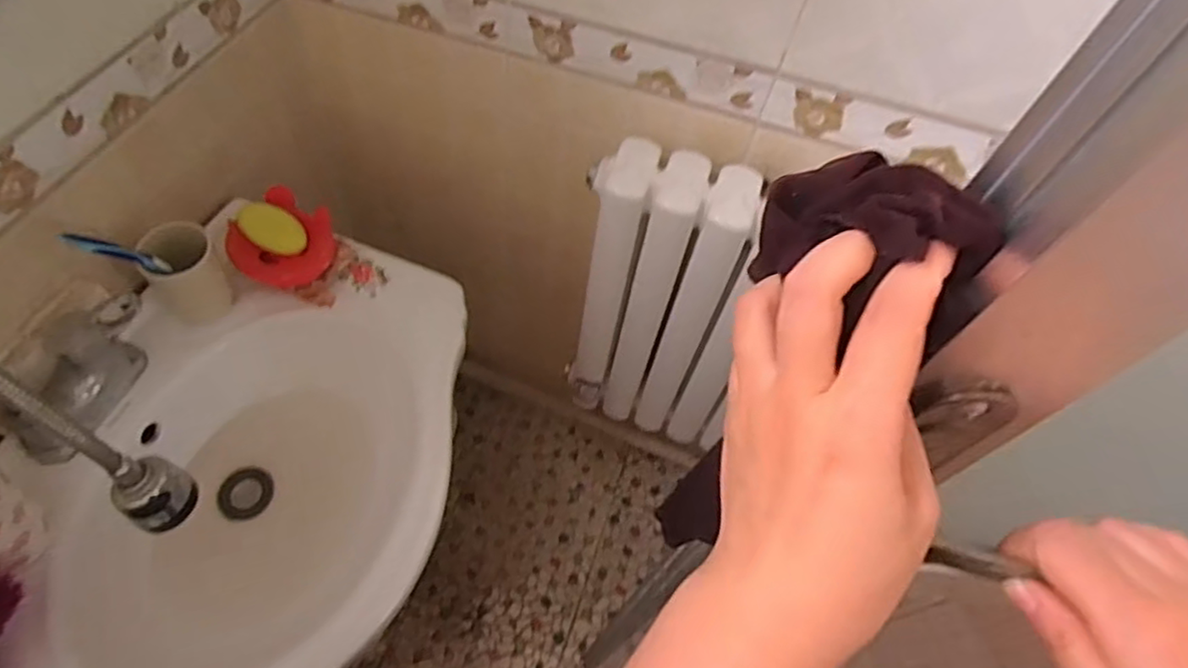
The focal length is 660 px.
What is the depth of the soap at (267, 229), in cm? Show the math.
Edges: (241, 210), (304, 250)
Real span ≈ 8.4 cm
Apparent span = sqrt((304 - 241)^2 + (250 - 210)^2) = 75 px
Depth = focal length * real span / apparent span = 660 * 8.4 / 75 = 73.9 cm
